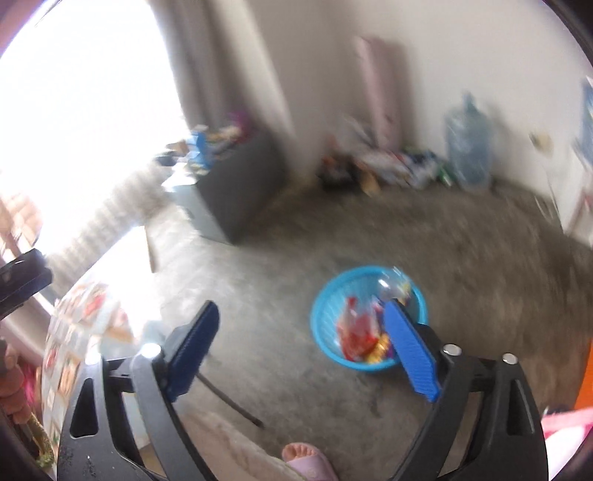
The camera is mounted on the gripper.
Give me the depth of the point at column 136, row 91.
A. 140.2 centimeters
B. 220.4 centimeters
A.
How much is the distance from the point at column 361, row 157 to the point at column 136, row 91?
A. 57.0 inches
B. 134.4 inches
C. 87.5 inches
C.
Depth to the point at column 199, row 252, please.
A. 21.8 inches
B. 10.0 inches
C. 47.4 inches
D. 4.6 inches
C.
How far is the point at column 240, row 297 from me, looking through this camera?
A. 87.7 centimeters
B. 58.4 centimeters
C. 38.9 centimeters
A.
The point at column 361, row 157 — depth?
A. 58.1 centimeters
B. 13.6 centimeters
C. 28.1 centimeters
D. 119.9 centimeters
D.
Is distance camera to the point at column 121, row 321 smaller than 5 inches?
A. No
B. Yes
A.
